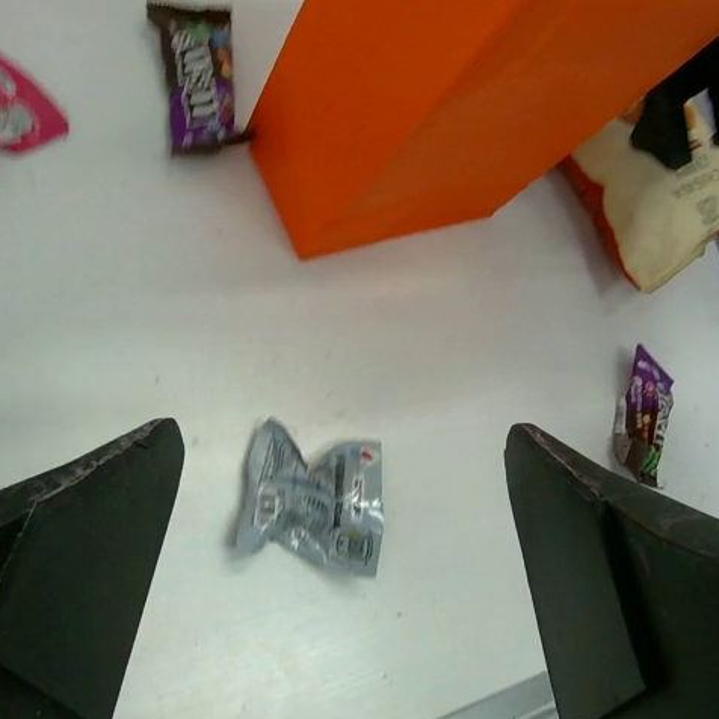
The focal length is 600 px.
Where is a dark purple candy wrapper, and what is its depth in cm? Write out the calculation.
Location: (197, 37)
Edge pixels: (166, 80), (232, 69)
Size in the image = √((232 − 166)² + (80 − 69)²) = 67 px
Actual size ≈ 4.7 cm
Distance from the camera = focal length × actual size / size in the image = 600 × 4.7 / 67 = 42.1 cm
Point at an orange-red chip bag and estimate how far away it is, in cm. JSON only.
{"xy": [656, 215], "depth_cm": 54.9}
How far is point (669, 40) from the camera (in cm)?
32.0
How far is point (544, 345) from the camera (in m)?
0.529
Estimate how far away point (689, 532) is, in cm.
7.9
